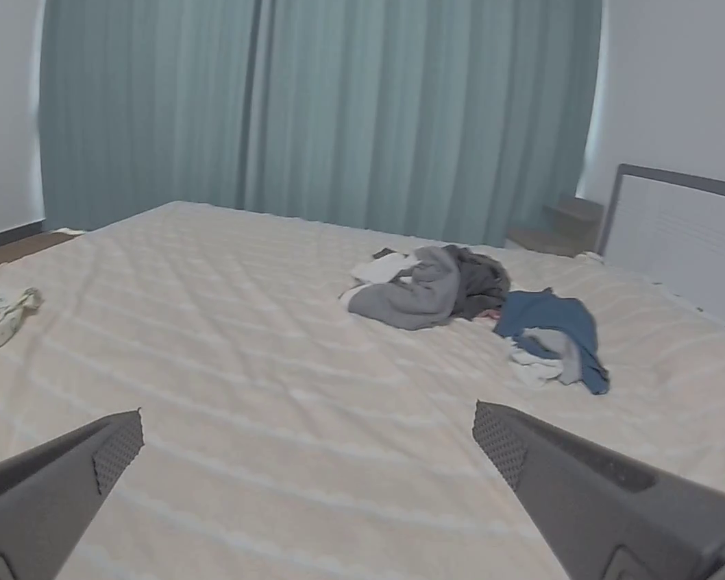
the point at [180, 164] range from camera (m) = 1.67
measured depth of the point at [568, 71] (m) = 1.48
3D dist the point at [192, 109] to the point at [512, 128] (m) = 1.64
